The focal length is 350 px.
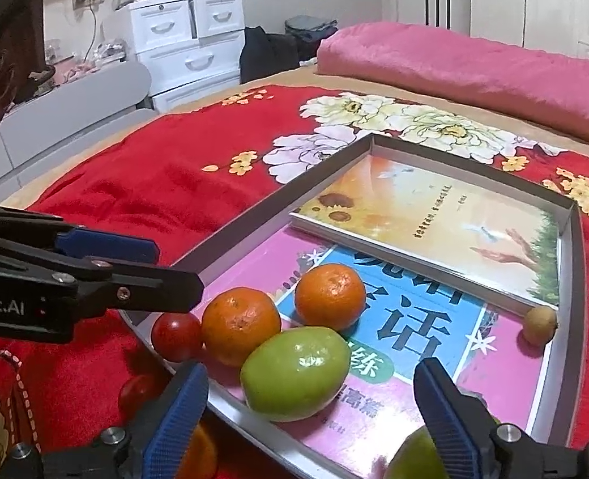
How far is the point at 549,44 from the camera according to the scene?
63.99 inches

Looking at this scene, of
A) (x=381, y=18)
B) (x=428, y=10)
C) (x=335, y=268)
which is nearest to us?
(x=335, y=268)

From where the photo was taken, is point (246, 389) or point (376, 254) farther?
point (376, 254)

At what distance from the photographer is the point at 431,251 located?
0.224 meters

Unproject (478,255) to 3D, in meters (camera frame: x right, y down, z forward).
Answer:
(0.128, 0.009, 0.218)

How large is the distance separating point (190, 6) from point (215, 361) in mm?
1523

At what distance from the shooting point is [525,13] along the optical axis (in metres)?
1.613

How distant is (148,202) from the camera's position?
0.330 metres

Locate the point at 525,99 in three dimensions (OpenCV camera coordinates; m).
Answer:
(0.420, -0.272, 0.503)

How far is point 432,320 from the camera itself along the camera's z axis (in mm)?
189

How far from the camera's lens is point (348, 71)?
734 mm

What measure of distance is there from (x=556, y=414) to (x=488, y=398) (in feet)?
0.129

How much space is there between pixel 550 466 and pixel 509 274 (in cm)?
17.3

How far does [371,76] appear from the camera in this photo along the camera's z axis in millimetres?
701

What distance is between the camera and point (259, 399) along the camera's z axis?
0.437ft

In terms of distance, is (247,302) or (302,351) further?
(247,302)

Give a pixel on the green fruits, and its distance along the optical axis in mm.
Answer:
(294, 373), 135 mm

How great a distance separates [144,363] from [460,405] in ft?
0.561
